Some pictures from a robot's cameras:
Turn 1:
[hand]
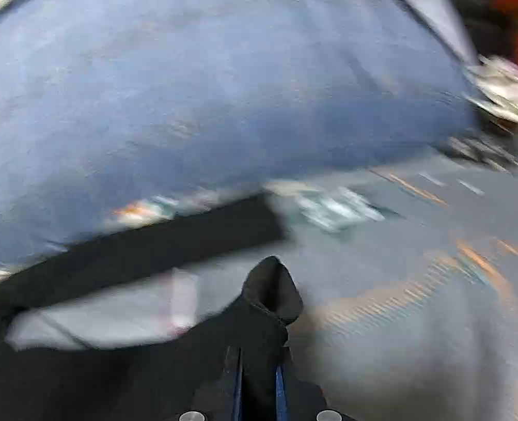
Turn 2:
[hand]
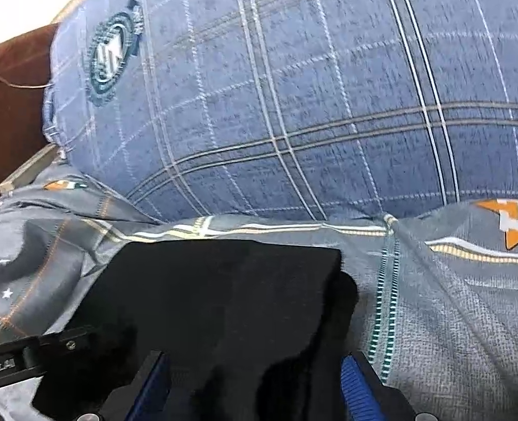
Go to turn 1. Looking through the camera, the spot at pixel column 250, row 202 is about 355 millimeters away.
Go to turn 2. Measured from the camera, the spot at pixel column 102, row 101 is 450 millimeters away.
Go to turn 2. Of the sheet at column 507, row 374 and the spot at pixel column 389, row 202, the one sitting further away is the spot at pixel column 389, row 202.
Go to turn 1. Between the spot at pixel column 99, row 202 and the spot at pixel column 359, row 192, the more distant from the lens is the spot at pixel column 99, row 202.
